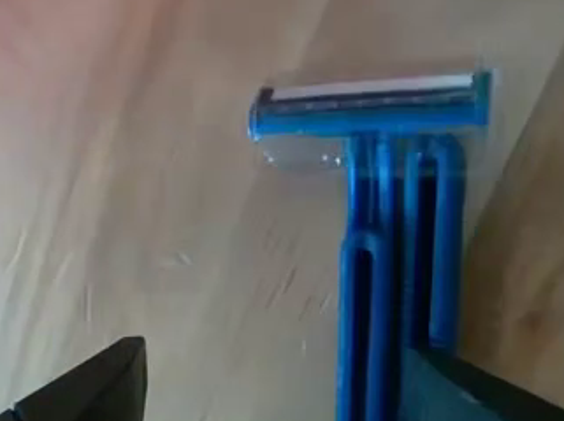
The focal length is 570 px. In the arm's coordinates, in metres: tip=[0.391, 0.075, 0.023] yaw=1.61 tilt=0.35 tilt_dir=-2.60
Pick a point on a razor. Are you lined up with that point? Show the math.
Razor: at (387, 307)
Where the gripper would land: (281, 366)
Gap right in the picture ≈ 0.020 m
Gap up in the picture ≈ 0.013 m
Picture right, in the arm's axes = (cos(yaw), sin(yaw)) = (cos(1.61), sin(1.61)) = (-0.039, 0.999)
Picture up, in the arm's axes = (-sin(yaw), cos(yaw)) = (-0.999, -0.039)
Move = gap right · picture right + gap up · picture up = 0.020 · (-0.039, 0.999) + 0.013 · (-0.999, -0.039) = (-0.014, 0.019) m
Target = tip + move = (0.391, 0.075) + (-0.014, 0.019) = (0.377, 0.094) m
Length of the move = √((-0.014)² + 0.019²) = 0.024 m
Lined up (within 0.02 m)? 0.024 ≥ 0.02, so no
